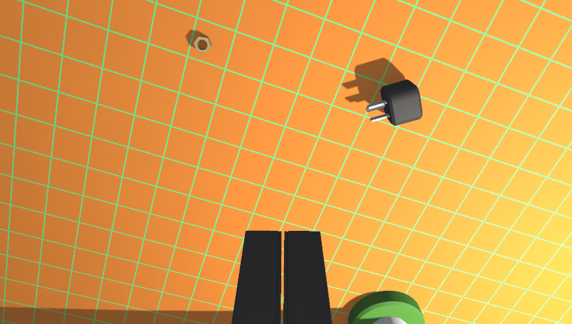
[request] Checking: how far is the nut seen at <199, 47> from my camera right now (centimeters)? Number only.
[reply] 34.3
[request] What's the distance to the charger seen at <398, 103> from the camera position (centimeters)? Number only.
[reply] 33.8
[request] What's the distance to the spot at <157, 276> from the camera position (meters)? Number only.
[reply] 0.455
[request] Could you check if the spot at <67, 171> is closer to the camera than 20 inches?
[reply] Yes.
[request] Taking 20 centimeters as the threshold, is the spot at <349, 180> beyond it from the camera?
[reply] Yes.
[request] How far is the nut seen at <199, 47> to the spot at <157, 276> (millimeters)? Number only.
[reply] 265
